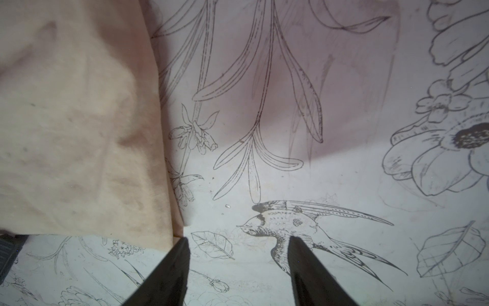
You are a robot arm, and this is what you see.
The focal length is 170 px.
What's the approach-axis offset to the cloth at (85, 182) from the fingertips?
Answer: 6.5cm
